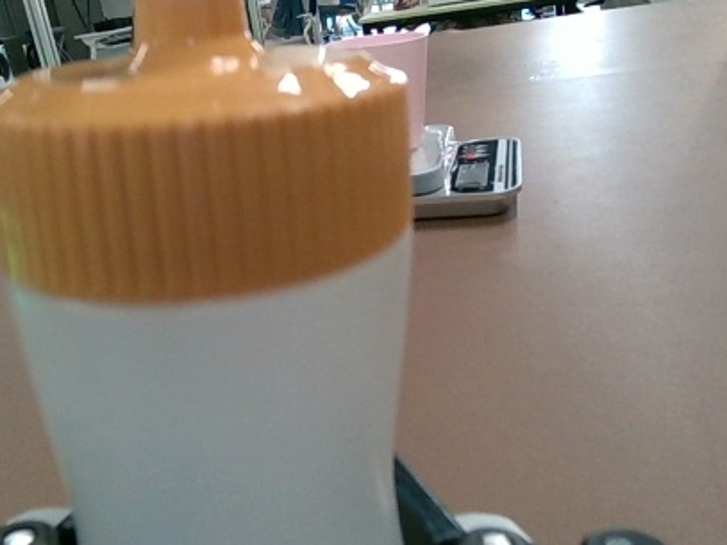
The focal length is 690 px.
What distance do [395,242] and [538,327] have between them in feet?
0.88

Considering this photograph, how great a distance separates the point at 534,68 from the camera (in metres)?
0.99

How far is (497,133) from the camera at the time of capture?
0.69 metres

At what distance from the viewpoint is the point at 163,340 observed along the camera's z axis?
0.07 m

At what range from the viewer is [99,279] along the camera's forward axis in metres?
0.07

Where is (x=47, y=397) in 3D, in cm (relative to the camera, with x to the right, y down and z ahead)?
(-3.8, 1.5, 8.2)

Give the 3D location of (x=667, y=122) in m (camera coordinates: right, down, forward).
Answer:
(0.276, -0.138, 0.635)

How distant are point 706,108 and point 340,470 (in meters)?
0.69

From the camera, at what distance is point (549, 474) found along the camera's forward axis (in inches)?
9.69

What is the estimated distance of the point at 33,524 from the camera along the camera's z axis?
11.1 centimetres

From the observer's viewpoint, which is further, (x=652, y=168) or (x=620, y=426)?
(x=652, y=168)

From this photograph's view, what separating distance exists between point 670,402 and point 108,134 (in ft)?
0.85

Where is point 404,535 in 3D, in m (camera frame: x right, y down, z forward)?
(0.007, 0.044, 0.119)

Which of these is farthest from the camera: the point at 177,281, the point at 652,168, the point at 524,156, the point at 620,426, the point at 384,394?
the point at 524,156

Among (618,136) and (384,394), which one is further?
(618,136)

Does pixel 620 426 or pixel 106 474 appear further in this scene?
pixel 620 426

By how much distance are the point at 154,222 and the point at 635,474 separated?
220 millimetres

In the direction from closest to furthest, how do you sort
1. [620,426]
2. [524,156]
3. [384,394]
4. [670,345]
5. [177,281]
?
[177,281] → [384,394] → [620,426] → [670,345] → [524,156]

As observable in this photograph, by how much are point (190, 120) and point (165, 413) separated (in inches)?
1.24

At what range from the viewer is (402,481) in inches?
5.13

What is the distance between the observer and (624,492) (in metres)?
0.23

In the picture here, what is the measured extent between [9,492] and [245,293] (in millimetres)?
253

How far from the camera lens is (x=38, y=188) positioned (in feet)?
0.22
